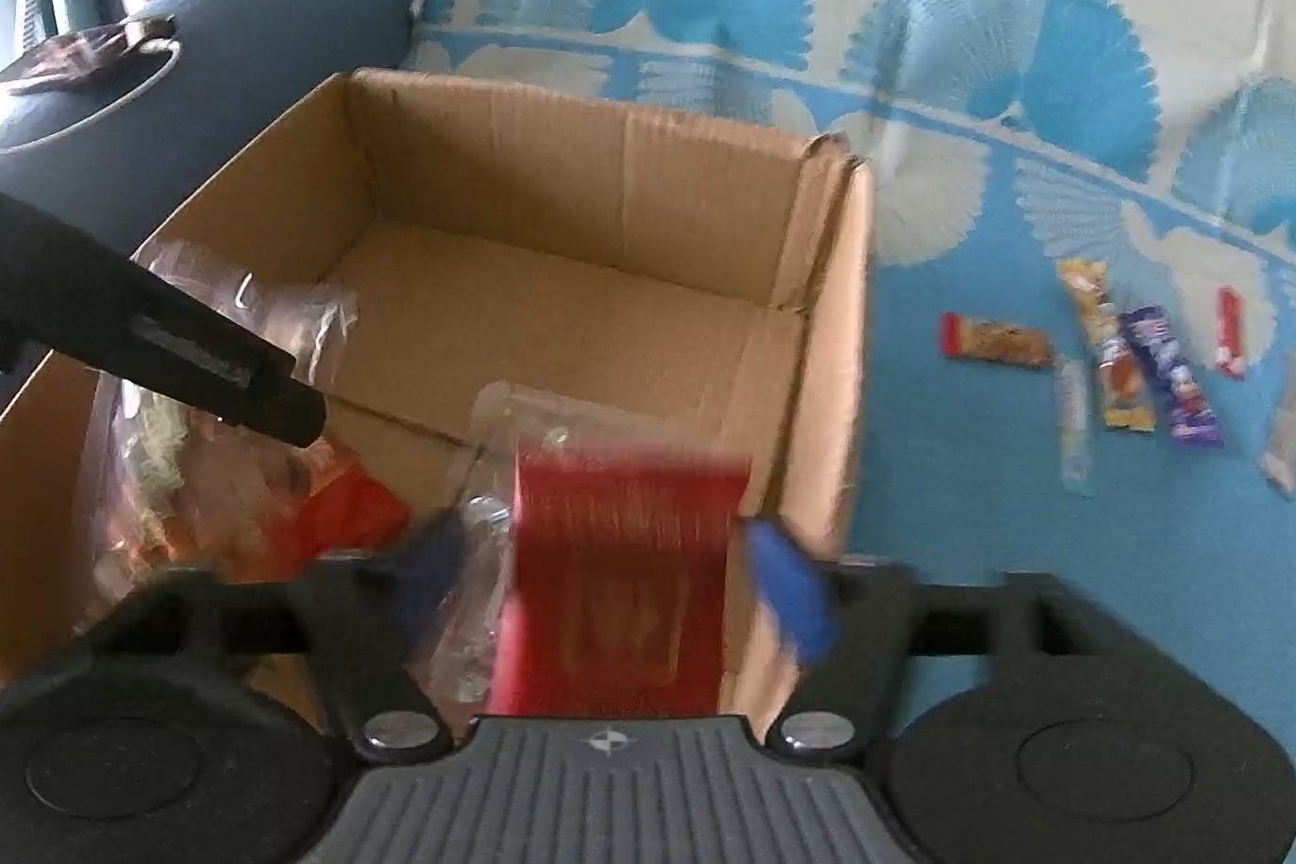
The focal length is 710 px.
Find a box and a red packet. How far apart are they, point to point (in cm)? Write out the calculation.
Box: pixel (663, 264), depth ≈ 37.2 cm
Red packet: pixel (610, 626), depth ≈ 12.7 cm
Difference across the image ≈ 10.4 cm
Depth difference = 37.2 - 12.7 = 24.5 cm
Straight-line distance = sqrt(difference across the image^2 + depth difference^2) = sqrt(10.4^2 + 24.5^2) = 26.6 cm
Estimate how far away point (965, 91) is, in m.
0.46
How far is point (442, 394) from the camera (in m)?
0.33
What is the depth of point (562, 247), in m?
0.39
